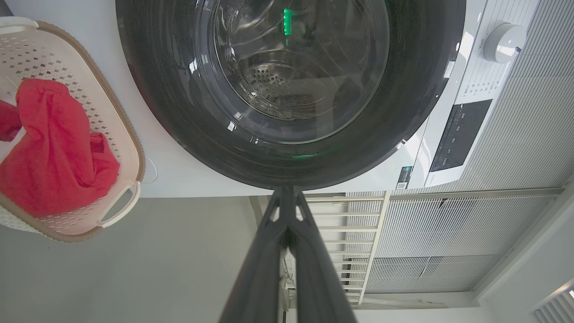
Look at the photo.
**Question:** From where the camera sits, does the point at column 141, row 83 lie nearer than the point at column 377, row 280?
**Answer:** Yes.

**Question:** From where the camera sits, does the point at column 165, row 309 lie nearer than the door at column 291, row 85?
**Answer:** No.

**Question:** From where the camera sits, does the point at column 412, row 149 lie nearer than the point at column 160, row 32?
**Answer:** No.

**Question:** From where the camera sits, does the point at column 374, row 143 lie nearer than the point at column 479, row 185?
**Answer:** Yes.

